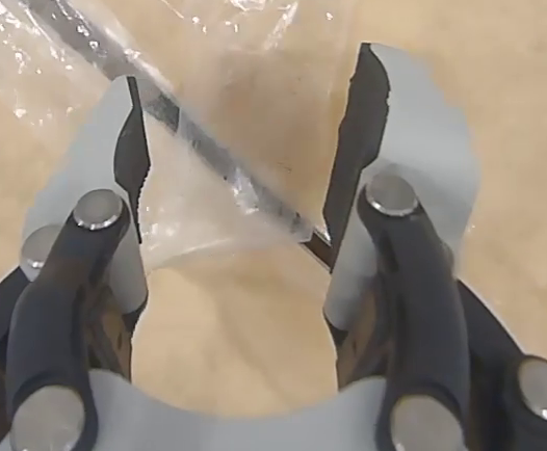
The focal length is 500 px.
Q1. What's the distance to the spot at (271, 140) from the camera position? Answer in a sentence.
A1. That's 16 centimetres.

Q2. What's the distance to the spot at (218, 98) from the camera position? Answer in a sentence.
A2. That's 16 centimetres.

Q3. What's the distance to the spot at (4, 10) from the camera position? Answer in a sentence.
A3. That's 15 centimetres.

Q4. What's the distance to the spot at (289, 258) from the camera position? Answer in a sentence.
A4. That's 18 centimetres.

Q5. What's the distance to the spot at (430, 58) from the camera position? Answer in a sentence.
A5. That's 15 centimetres.

